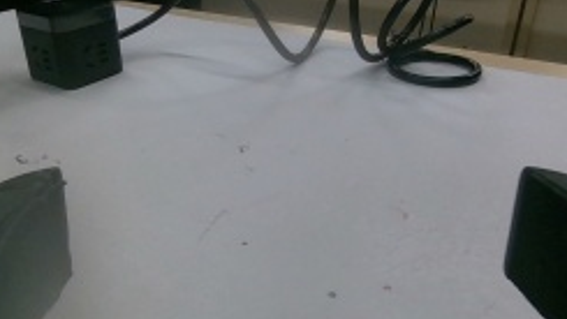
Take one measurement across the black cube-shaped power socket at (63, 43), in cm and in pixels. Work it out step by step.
Actual span ≈ 7.2 cm
Opposite edges: (25, 50), (116, 35)
Span in pixels = √((116 − 25)² + (50 − 35)²) = 92 px
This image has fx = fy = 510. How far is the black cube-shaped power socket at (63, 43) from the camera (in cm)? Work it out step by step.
Depth = focal length × actual span ÷ span in pixels = 510 × 7.2 ÷ 92 = 39.9 cm
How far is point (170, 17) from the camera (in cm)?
57.4
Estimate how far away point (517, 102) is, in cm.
34.3
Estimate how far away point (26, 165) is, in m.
0.29
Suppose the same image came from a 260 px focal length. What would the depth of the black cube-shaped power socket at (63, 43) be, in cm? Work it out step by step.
Depth = focal length × actual span ÷ span in pixels = 260 × 7.2 ÷ 92 = 20.3 cm
